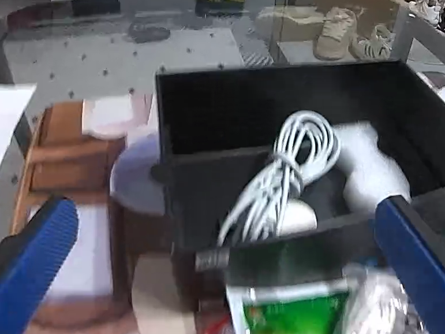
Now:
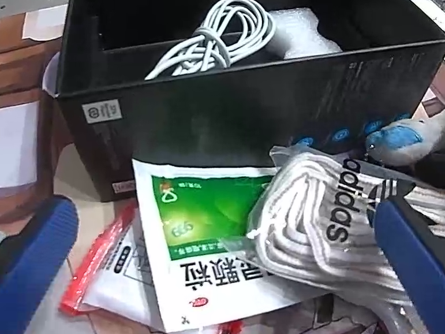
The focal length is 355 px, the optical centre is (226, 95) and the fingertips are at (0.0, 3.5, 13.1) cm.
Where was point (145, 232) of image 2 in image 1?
out of view
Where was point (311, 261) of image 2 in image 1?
out of view
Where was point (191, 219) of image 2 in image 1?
out of view
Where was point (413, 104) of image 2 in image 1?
out of view
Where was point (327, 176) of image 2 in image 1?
[397, 302]
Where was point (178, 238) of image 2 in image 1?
out of view
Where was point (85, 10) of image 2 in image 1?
[162, 125]
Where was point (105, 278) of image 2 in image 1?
out of view
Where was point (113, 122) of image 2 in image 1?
[218, 267]
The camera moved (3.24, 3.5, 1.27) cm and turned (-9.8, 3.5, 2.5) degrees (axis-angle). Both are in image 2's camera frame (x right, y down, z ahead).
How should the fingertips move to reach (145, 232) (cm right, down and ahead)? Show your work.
In image 1: out of view, so can't triangulate
Depth: about 12.2 cm
Right of the camera: about -3.0 cm
Down from the camera: about 5.1 cm
Offset = (right, down, depth) - fingertips = (-3.0, 5.1, 12.2) - (0.0, 3.5, 13.1) = (-3.0, 1.6, -0.9) cm
Between the fingers? maybe
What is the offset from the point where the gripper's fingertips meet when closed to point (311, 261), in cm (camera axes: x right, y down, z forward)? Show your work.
In image 1: out of view, so can't triangulate
Depth: about 11.5 cm
Right of the camera: about 3.0 cm
Down from the camera: about 6.0 cm
Offset = (right, down, depth) - fingertips = (3.0, 6.0, 11.5) - (0.0, 3.5, 13.1) = (3.0, 2.5, -1.6) cm
Between the fingers? no
